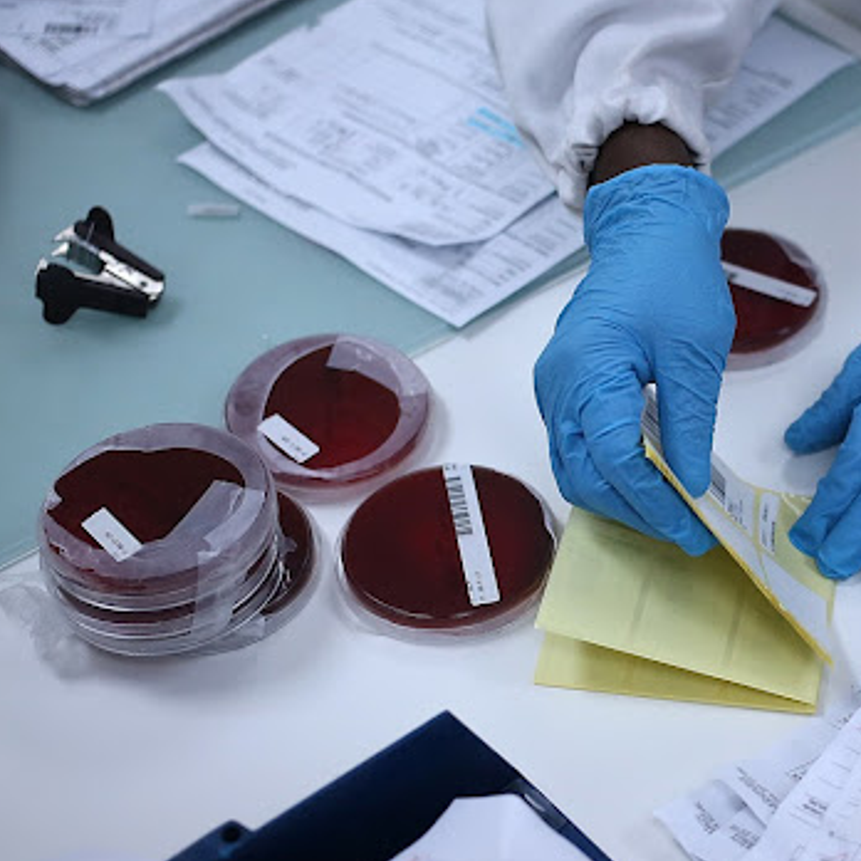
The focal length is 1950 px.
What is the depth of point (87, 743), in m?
0.729
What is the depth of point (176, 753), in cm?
72.6
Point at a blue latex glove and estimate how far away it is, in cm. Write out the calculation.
Position in the image: (639, 347)
Edge pixels: (624, 520), (659, 164)
Size in the image = √((659 − 624)² + (520 − 164)²) = 358 px
Physical size ≈ 14.5 cm
Depth = focal length × physical size ÷ size in the image = 1950 × 14.5 ÷ 358 = 79.0 cm
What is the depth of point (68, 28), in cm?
101.6
